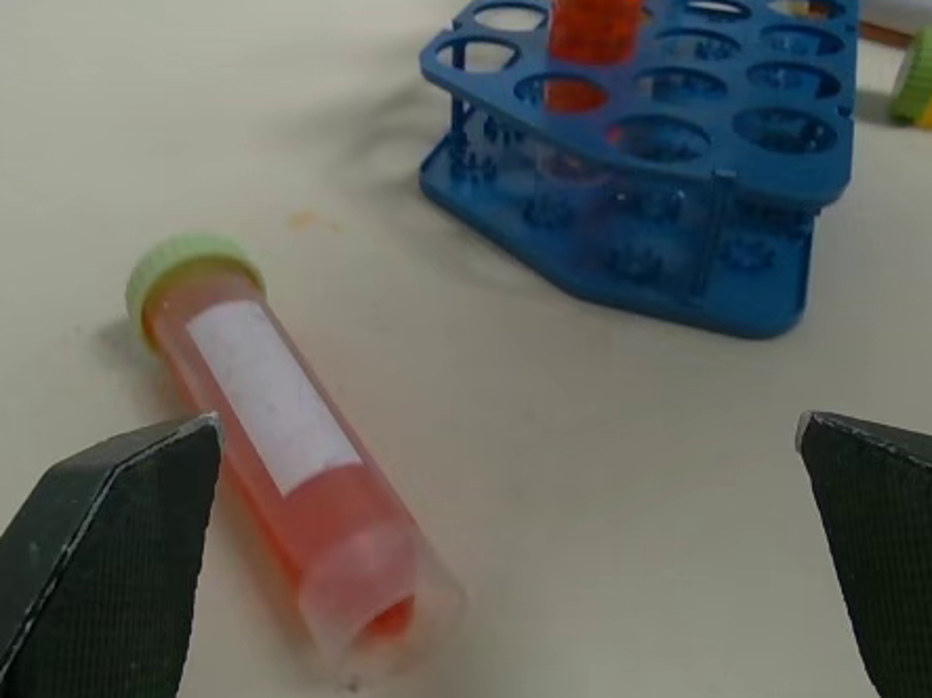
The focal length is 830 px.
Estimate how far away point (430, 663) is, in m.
0.150
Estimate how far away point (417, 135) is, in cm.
30.0
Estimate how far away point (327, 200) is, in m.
0.267
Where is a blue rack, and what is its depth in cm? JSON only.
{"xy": [707, 219], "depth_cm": 21.0}
